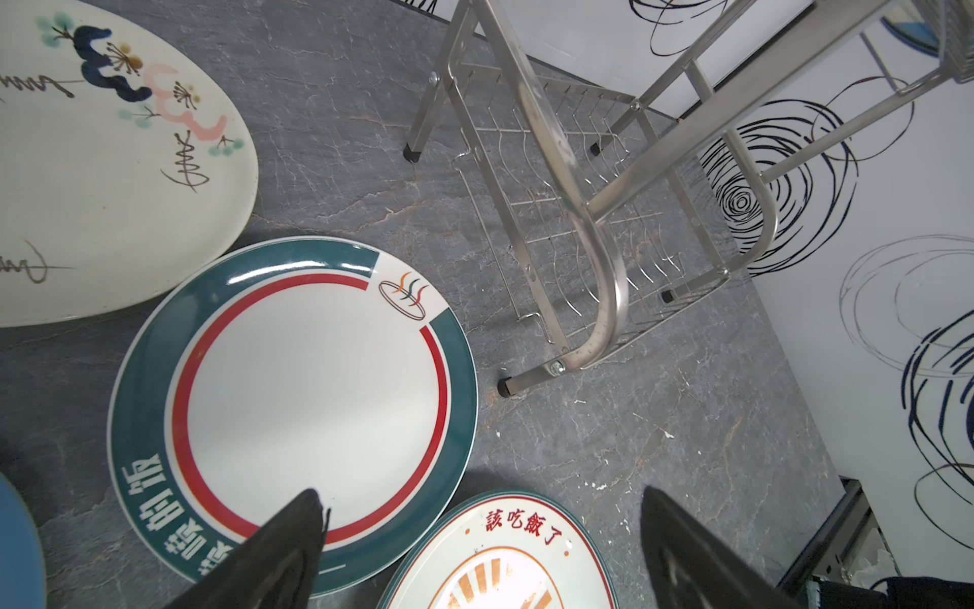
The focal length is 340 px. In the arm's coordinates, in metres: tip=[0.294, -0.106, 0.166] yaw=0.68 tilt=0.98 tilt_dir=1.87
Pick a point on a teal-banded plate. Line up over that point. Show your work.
Teal-banded plate: pixel (311, 389)
Going straight down, the gripper lands at: (363, 488)
Offset right in the image ~ -0.039 m
Offset up in the image ~ 0.056 m
Image right, in the arm's axes = (cos(yaw), sin(yaw)) = (cos(0.68), sin(0.68)) = (0.778, 0.629)
Image up, in the arm's axes = (-sin(yaw), cos(yaw)) = (-0.629, 0.778)
Move = offset right * image right + offset up * image up = -0.039 * (0.778, 0.629) + 0.056 * (-0.629, 0.778) = (-0.066, 0.019) m
Goal = tip + move = (0.294, -0.106) + (-0.066, 0.019) = (0.228, -0.087) m
Length of the move = sqrt((-0.066)**2 + 0.019**2) = 0.069 m
Lined up to begin with (within 0.02 m)? 0.069 >= 0.02, so no
